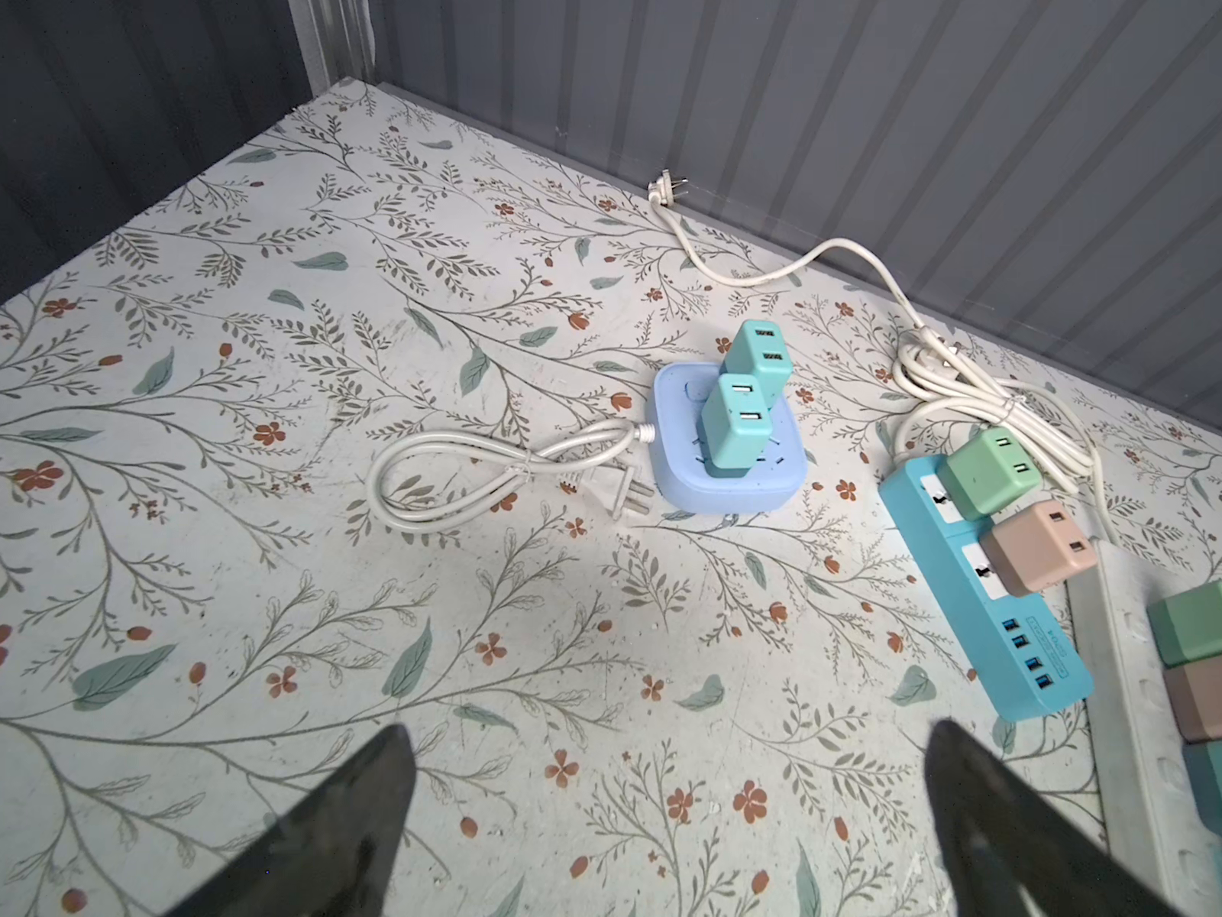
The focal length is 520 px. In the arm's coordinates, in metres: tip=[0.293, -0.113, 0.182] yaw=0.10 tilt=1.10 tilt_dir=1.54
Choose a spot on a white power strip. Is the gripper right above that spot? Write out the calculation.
White power strip: at (1179, 857)
Spot straight below the gripper: (563, 814)
Gap right in the image ~ 0.311 m
Gap up in the image ~ -0.017 m
Image right, in the arm's axes = (cos(yaw), sin(yaw)) = (cos(0.10), sin(0.10)) = (0.995, 0.100)
Image up, in the arm's axes = (-sin(yaw), cos(yaw)) = (-0.100, 0.995)
Move = gap right * image right + gap up * image up = 0.311 * (0.995, 0.100) + (-0.017) * (-0.100, 0.995) = (0.311, 0.014) m
Target = tip + move = (0.293, -0.113) + (0.311, 0.014) = (0.604, -0.099) m
Distance to move = sqrt(0.311**2 + 0.014**2) = 0.311 m
Lined up (within 0.02 m)? 0.311 >= 0.02, so no
